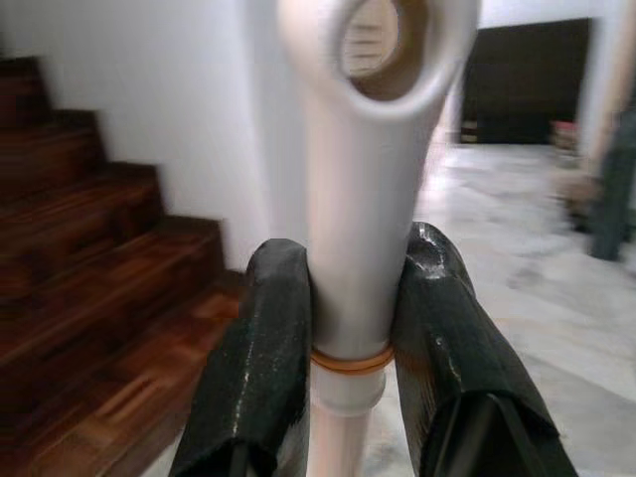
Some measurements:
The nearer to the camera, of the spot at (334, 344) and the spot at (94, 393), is the spot at (334, 344).
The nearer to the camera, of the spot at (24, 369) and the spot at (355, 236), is the spot at (355, 236).
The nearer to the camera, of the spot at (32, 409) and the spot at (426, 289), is the spot at (426, 289).
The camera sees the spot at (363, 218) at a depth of 2.7 inches.
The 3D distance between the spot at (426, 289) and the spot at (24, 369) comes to 40.9 inches.
